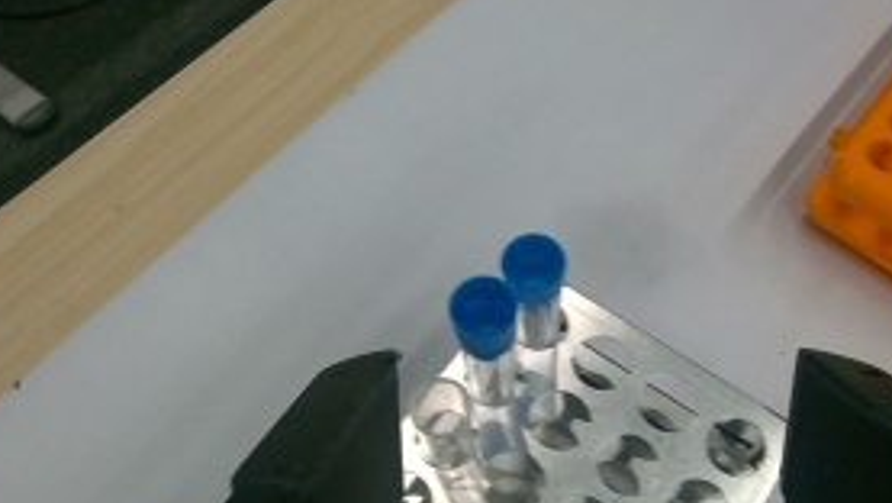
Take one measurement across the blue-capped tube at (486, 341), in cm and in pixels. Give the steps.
True size ≈ 1.3 cm
Edges: (462, 341), (513, 341)
Size in the image = 513 − 462 = 51 px
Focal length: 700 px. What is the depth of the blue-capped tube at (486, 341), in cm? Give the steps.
Distance = focal length × true size / size in the image = 700 × 1.3 / 51 = 17.8 cm
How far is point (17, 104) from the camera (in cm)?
113.9
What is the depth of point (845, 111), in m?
0.364
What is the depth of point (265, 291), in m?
0.304
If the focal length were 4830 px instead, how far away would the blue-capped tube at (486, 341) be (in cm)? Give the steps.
Distance = focal length × true size / size in the image = 4830 × 1.3 / 51 = 123.1 cm
